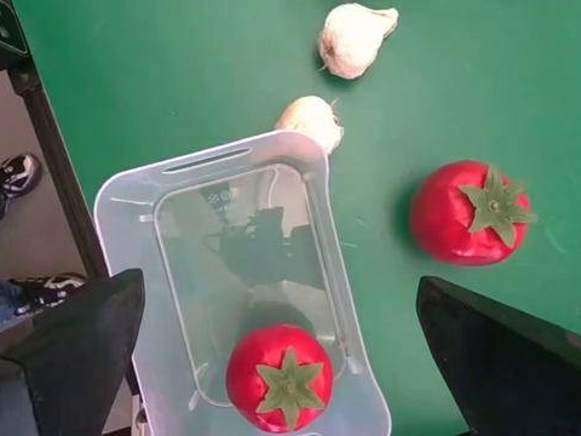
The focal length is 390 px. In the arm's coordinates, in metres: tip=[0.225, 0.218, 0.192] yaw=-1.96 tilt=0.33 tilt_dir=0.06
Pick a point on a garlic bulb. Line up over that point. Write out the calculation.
Garlic bulb: at (308, 116)
Going straight down, the gripper lands at: (301, 230)
Offset right in the image: about 0.005 m
Offset up in the image: about 0.079 m
Image right, in the arm's axes = (cos(yaw), sin(yaw)) = (cos(-1.96), sin(-1.96)) = (-0.379, -0.925)
Image up, in the arm's axes = (-sin(yaw), cos(yaw)) = (0.925, -0.379)
Move = offset right * image right + offset up * image up = 0.005 * (-0.379, -0.925) + 0.079 * (0.925, -0.379) = (0.071, -0.035) m
Target = tip + move = (0.225, 0.218) + (0.071, -0.035) = (0.296, 0.183) m
Length of the move = sqrt(0.071^2 + (-0.035)^2) = 0.079 m
Already lined up (within 0.02 m)? 0.079 >= 0.02, so no
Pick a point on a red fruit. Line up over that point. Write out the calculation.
Red fruit: at (280, 367)
Going straight down, the gripper lands at: (301, 230)
Offset right in the image: about -0.010 m
Offset up in the image: about -0.080 m
Image right, in the arm's axes = (cos(yaw), sin(yaw)) = (cos(-1.96), sin(-1.96)) = (-0.379, -0.925)
Image up, in the arm's axes = (-sin(yaw), cos(yaw)) = (0.925, -0.379)
Move = offset right * image right + offset up * image up = -0.010 * (-0.379, -0.925) + (-0.080) * (0.925, -0.379) = (-0.070, 0.040) m
Target = tip + move = (0.225, 0.218) + (-0.070, 0.040) = (0.155, 0.258) m
Length of the move = sqrt((-0.070)^2 + 0.040^2) = 0.081 m
Already lined up (within 0.02 m)? 0.081 >= 0.02, so no
